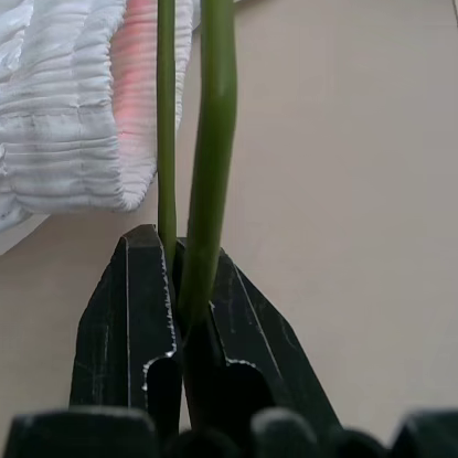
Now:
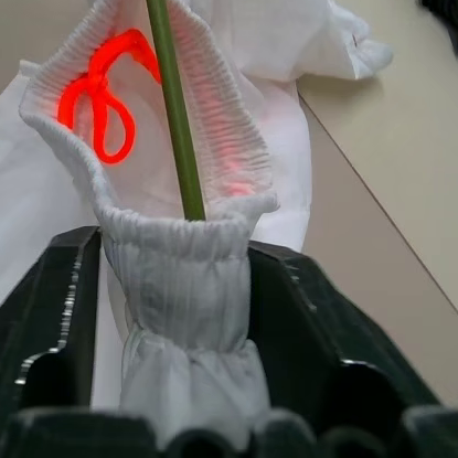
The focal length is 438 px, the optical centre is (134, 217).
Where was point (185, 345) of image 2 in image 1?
moved
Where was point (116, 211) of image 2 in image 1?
moved
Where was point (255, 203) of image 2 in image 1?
moved
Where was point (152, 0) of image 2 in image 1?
moved
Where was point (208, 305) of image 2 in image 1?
moved
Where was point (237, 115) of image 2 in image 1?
moved
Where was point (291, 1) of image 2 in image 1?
out of view
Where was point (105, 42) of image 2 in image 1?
moved
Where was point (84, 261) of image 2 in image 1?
on the gripper
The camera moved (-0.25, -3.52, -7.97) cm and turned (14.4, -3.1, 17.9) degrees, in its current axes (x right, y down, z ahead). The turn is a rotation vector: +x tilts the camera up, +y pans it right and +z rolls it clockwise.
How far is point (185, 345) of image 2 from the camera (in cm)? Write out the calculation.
In image 1: it moved, so can't triangulate
Depth ≈ 7.8 cm
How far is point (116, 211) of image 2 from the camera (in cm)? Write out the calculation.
In image 1: it moved, so can't triangulate
Depth ≈ 7.8 cm
